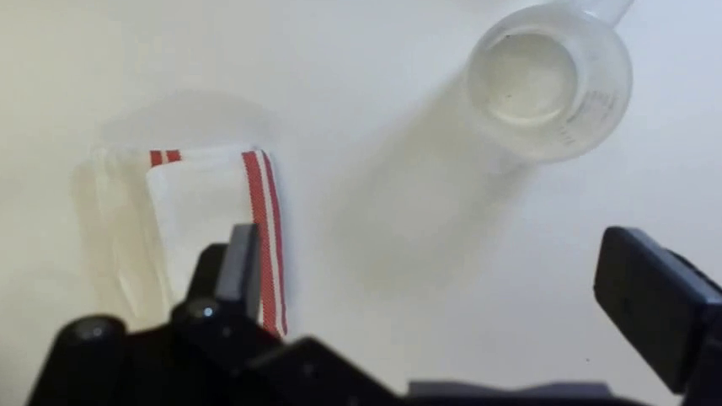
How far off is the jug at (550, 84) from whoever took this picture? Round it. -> Approximately 41 centimetres.
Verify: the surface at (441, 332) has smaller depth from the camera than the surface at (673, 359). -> No.
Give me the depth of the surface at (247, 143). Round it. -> Around 46 centimetres.
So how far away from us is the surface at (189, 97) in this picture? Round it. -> Roughly 46 centimetres from the viewpoint.
